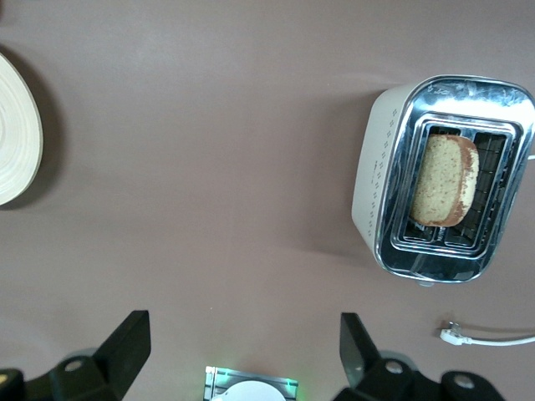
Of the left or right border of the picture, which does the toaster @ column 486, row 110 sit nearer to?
right
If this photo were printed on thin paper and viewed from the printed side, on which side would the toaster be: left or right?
right
